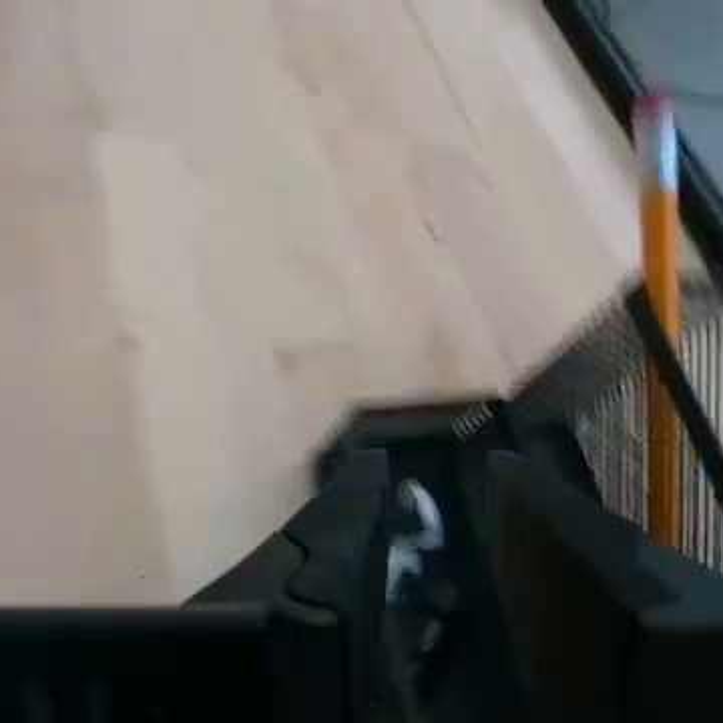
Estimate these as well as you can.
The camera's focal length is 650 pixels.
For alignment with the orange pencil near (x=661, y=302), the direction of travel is right.
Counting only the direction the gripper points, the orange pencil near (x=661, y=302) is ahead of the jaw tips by 5.4 cm.
